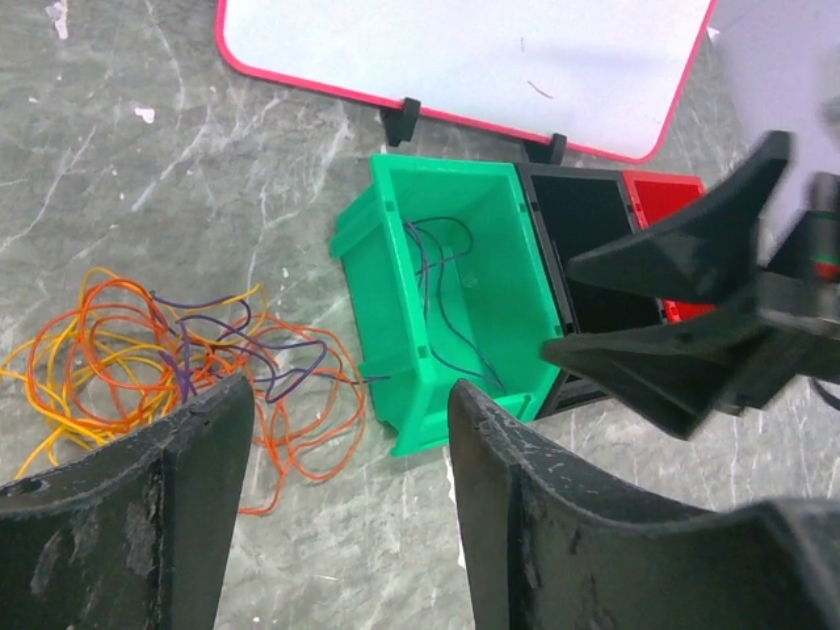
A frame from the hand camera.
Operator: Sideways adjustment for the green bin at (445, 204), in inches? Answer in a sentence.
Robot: In the left-right direction, the green bin at (445, 204) is displaced from the claw by 2.3 in right.
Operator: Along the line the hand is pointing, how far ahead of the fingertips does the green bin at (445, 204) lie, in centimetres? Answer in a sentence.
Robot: Counting only the direction the gripper points, the green bin at (445, 204) is ahead of the jaw tips by 25.2 cm.
